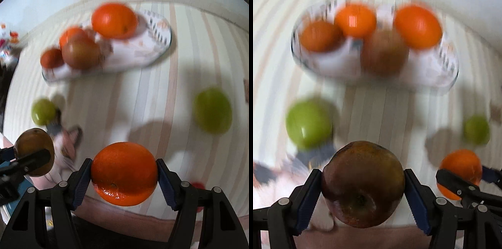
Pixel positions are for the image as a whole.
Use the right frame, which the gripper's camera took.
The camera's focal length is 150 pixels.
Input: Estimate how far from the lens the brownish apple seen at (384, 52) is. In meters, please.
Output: 0.170 m.
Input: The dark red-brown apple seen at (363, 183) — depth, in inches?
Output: 3.4 in.
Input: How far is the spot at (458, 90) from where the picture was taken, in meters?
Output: 0.283 m.
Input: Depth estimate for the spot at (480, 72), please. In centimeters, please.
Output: 32.2 cm.
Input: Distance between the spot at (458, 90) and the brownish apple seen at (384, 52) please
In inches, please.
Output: 7.8 in.
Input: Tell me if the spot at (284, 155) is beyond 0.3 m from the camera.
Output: No.
